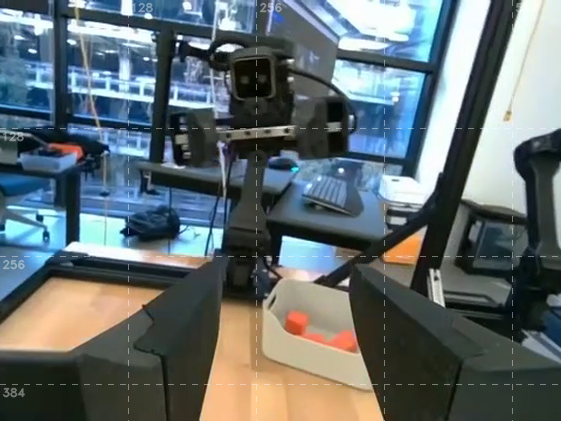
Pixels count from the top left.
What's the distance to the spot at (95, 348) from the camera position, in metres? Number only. 0.058
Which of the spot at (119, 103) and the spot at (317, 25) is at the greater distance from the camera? spot at (119, 103)
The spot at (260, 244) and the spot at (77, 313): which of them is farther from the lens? spot at (260, 244)
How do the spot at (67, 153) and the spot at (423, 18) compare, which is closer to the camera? spot at (67, 153)
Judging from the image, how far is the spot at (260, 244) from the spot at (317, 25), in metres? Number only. 0.801
